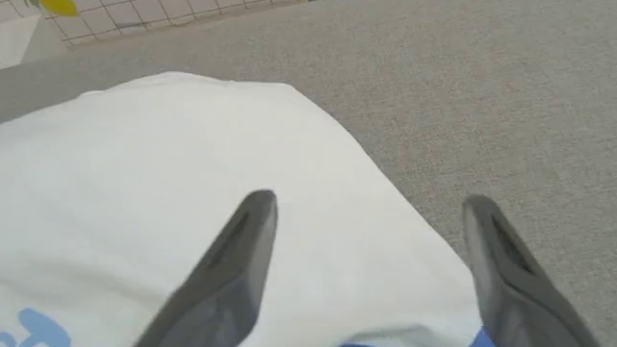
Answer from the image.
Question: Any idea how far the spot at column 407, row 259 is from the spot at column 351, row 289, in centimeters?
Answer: The distance of the spot at column 407, row 259 from the spot at column 351, row 289 is about 3 centimeters.

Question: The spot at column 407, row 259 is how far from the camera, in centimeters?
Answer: The distance between the lens and the spot at column 407, row 259 is 20 centimeters.

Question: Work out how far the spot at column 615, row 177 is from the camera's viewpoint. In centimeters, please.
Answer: The spot at column 615, row 177 is at a depth of 24 centimeters.

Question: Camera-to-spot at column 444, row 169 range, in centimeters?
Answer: Along the camera's viewing axis, the spot at column 444, row 169 is 26 centimeters out.

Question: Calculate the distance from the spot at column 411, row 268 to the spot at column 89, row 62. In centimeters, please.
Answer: In the real scene, the spot at column 411, row 268 and the spot at column 89, row 62 are separated by 31 centimeters, point to point.

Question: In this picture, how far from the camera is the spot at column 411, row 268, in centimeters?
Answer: The distance between the lens and the spot at column 411, row 268 is 20 centimeters.

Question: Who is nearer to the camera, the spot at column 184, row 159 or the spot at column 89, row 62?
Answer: Between the spot at column 89, row 62 and the spot at column 184, row 159, the nearer to the camera turns out to be the spot at column 184, row 159.

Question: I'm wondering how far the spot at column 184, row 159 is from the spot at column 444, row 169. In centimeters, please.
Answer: Between the spot at column 444, row 169 and the spot at column 184, row 159, the distance is 14 centimeters.

